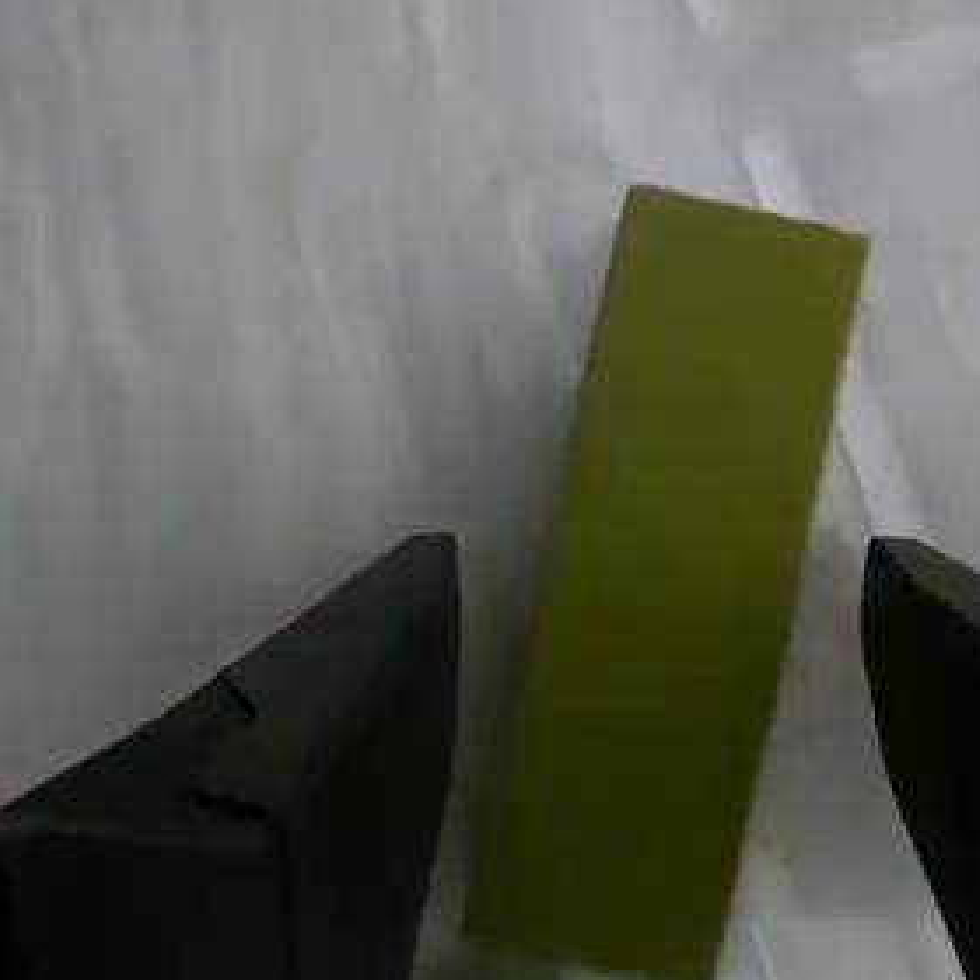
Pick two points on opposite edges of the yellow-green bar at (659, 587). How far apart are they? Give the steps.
Actual span ≈ 2.4 cm
Edge pixels: (543, 562), (796, 618)
Apparent span = √((796 − 543)² + (618 − 562)²) = 259 px
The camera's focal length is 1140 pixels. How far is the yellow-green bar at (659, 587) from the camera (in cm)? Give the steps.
Depth = focal length × actual span ÷ apparent span = 1140 × 2.4 ÷ 259 = 10.6 cm
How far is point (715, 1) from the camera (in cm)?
12.9
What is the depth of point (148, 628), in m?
0.12
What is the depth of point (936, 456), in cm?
12.4
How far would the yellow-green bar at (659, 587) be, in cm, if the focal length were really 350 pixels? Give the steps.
Depth = focal length × actual span ÷ apparent span = 350 × 2.4 ÷ 259 = 3.2 cm
